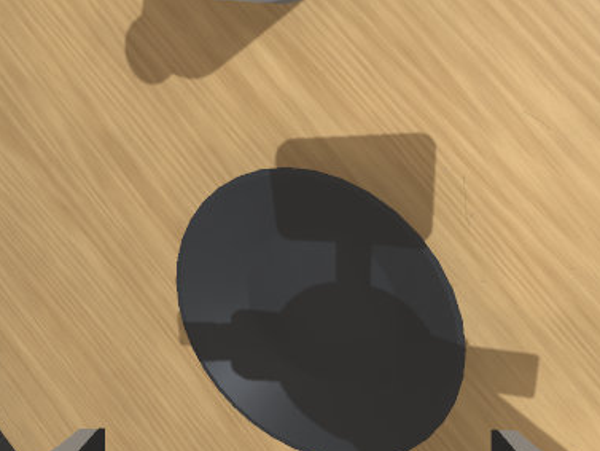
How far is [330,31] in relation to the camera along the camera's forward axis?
224 mm

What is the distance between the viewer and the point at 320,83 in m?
0.234

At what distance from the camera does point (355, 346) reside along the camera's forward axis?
0.863 ft

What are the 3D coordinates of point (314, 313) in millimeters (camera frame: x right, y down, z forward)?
(7, 43, 268)

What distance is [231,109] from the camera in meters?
0.259

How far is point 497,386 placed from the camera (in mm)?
239

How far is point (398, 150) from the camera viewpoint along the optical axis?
0.227 meters

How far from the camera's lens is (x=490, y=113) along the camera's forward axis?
0.673 ft

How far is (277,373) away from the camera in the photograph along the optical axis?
0.942 ft

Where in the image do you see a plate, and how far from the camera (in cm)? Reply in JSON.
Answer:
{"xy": [320, 314], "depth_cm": 26.7}
